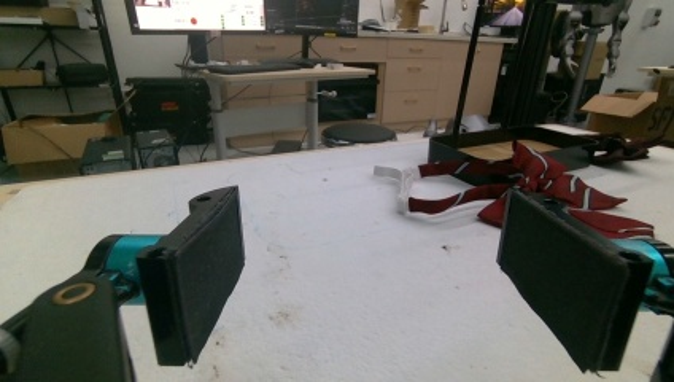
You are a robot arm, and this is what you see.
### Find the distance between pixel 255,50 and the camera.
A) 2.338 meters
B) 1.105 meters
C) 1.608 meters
A)

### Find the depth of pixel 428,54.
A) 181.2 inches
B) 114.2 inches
B)

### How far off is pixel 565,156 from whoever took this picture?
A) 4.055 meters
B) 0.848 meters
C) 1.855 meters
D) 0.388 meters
D)

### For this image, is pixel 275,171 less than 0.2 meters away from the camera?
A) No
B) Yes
A)

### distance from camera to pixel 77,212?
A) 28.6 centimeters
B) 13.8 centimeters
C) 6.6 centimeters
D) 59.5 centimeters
A)

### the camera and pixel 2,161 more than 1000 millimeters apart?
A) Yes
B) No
A)

